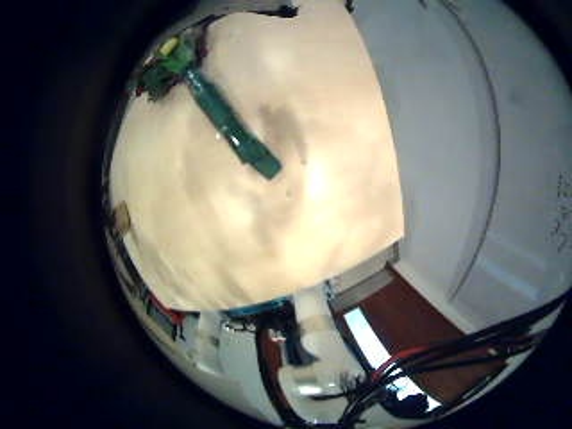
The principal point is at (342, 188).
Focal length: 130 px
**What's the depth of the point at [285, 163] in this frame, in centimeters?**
22.3 centimeters.

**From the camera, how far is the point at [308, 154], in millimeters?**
It's roughly 234 millimeters from the lens.

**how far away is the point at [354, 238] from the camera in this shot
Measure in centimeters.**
Roughly 31.8 centimeters.

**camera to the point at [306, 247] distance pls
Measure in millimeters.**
It's about 276 millimeters away.

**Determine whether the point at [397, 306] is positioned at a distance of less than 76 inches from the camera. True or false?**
True

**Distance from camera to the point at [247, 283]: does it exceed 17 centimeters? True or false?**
True

